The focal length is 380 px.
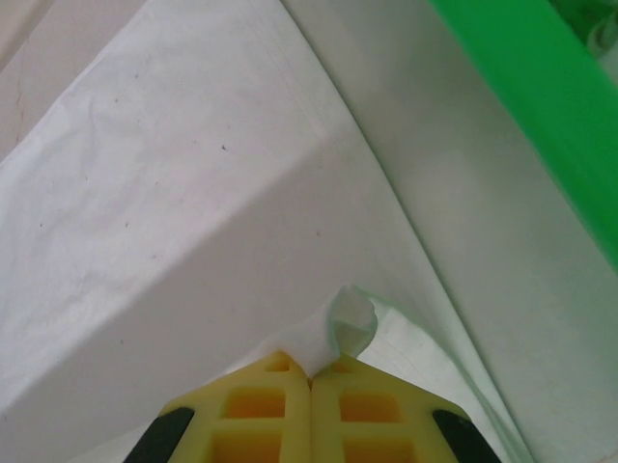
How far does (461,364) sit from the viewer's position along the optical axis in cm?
16.6

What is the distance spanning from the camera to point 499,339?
0.523 ft

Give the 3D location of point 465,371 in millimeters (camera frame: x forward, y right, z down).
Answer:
(165, 69, 61)

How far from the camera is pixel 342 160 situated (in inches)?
7.38

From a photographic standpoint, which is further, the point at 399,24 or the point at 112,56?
the point at 112,56

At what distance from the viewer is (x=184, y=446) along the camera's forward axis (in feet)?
0.18

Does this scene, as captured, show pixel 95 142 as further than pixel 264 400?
Yes

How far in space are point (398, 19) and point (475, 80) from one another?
1.85 inches

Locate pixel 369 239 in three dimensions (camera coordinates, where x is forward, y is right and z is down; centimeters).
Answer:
(18.2, 3.0, 0.4)

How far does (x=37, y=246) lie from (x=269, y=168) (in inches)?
8.36

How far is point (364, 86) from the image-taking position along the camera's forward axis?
182 mm

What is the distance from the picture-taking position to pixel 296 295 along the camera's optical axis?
19.9 centimetres

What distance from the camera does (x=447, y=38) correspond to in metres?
0.17

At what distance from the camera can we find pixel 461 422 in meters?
0.06

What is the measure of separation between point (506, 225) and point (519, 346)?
0.167 ft

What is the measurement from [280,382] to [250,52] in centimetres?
18.9

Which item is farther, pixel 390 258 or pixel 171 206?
pixel 171 206
